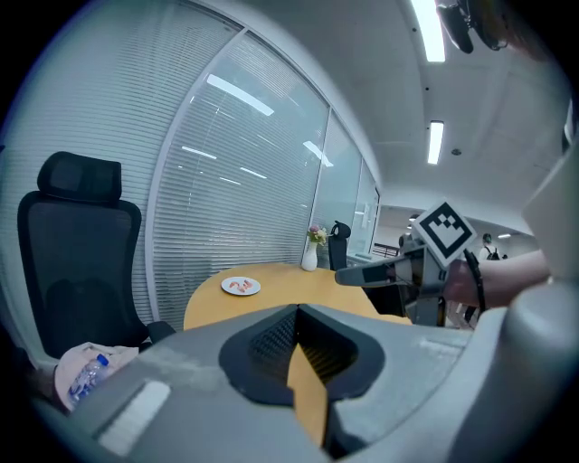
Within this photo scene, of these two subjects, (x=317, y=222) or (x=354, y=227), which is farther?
(x=354, y=227)

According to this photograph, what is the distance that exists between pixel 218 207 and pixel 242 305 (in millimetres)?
512

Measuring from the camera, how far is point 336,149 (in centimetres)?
133.1

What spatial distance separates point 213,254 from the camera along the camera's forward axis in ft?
2.236

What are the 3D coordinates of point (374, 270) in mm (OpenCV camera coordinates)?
(107, 49, 159)

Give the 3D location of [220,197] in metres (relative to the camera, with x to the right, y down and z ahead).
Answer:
(-0.377, -0.188, 0.660)

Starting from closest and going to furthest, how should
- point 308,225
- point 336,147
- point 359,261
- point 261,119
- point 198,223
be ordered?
point 198,223, point 261,119, point 308,225, point 336,147, point 359,261

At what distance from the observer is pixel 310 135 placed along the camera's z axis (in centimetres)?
102.4

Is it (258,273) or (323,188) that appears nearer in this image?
(258,273)

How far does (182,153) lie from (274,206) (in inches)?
24.26

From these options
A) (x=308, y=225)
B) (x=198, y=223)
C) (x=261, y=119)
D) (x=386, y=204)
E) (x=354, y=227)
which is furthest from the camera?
(x=386, y=204)

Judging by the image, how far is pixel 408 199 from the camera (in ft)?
9.302

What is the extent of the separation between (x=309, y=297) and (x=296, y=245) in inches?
25.04

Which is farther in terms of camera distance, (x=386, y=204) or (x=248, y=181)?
(x=386, y=204)

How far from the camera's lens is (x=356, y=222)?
207.8 centimetres

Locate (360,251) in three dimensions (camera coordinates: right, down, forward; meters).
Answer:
(1.384, 0.376, 2.566)

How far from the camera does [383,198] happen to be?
3.264 m

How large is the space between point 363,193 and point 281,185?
70.83 inches

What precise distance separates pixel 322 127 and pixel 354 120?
0.962 meters

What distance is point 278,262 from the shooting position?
1031mm

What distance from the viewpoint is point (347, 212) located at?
175.1cm

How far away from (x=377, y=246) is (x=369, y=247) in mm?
1056

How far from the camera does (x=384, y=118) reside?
180.4 centimetres
